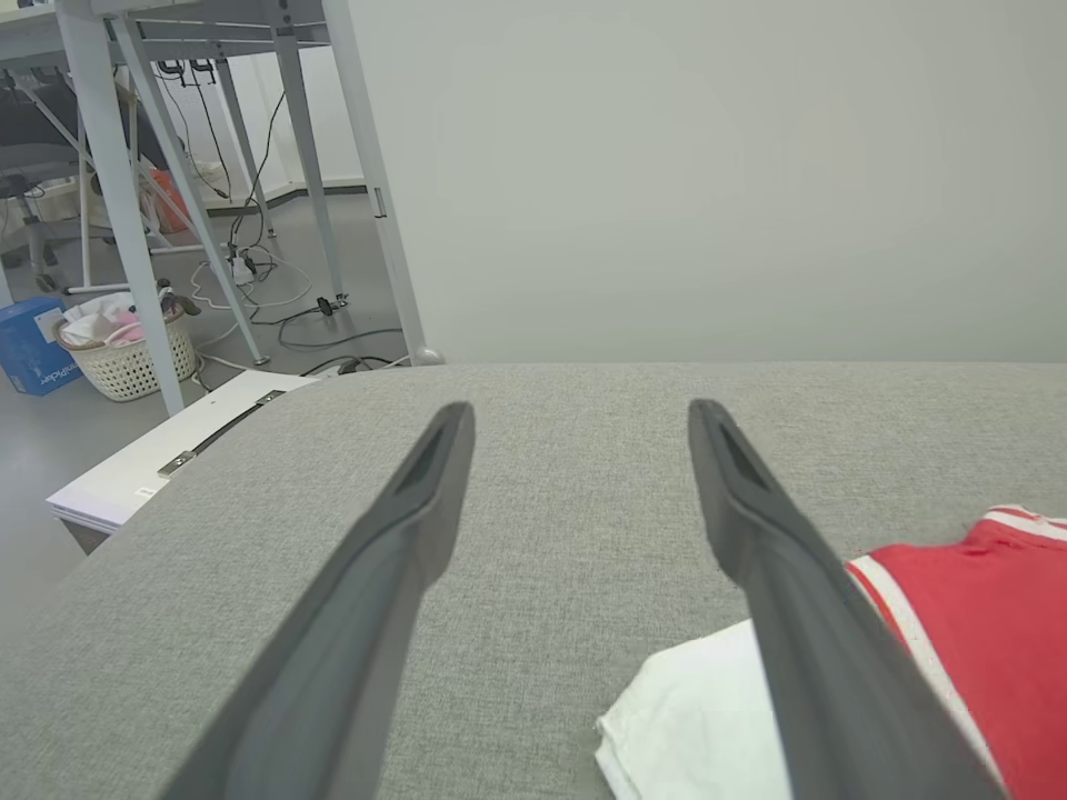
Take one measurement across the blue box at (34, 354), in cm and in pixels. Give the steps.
True span ≈ 21.5 cm
Endpoints: (16, 304), (48, 393)
Span in pixels = sqrt((48 - 16)^2 + (393 - 304)^2) = 95 px
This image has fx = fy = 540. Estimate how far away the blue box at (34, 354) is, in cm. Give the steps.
Distance from the camera = focal length * true span / span in pixels = 540 * 21.5 / 95 = 122.2 cm
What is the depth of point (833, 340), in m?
0.610
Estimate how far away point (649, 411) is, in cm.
35.2
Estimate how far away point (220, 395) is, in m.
0.827
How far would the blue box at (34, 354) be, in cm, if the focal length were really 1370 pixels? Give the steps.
Distance from the camera = focal length * true span / span in pixels = 1370 * 21.5 / 95 = 310.1 cm
